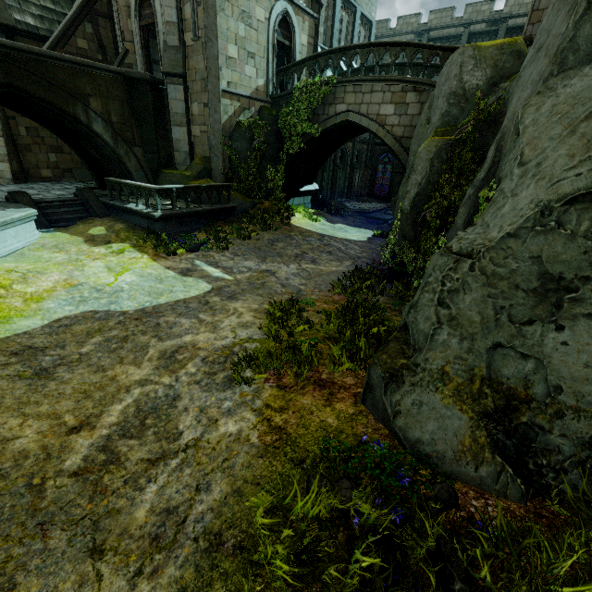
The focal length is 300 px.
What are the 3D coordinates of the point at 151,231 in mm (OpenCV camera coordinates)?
(-5460, -2425, 11164)

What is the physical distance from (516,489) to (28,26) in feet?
84.0

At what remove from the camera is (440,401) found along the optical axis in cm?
333

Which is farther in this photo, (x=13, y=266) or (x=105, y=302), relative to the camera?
(x=13, y=266)

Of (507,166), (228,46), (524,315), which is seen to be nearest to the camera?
(524,315)

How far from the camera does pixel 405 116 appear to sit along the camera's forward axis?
485 inches

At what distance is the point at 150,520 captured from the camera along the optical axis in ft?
11.1

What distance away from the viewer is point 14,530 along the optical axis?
10.2 feet

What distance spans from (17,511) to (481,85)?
12787mm

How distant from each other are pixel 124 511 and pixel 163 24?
1776cm

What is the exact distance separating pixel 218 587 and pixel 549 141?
5628mm

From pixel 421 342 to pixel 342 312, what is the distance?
325 cm

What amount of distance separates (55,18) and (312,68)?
1484cm

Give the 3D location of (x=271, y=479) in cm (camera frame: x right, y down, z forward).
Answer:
(-29, 215, 346)

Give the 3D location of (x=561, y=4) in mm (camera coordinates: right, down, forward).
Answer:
(4861, -5353, 5430)

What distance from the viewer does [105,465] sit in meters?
3.93

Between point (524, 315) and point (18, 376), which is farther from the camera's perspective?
point (18, 376)

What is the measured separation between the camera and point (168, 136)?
14430mm

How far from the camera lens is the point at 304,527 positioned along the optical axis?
2.13 metres

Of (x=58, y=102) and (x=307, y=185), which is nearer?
(x=58, y=102)

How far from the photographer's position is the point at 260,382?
16.3 feet

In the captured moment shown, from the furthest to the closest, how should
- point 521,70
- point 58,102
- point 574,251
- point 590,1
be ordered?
point 58,102, point 521,70, point 590,1, point 574,251

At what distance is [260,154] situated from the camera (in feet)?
49.2
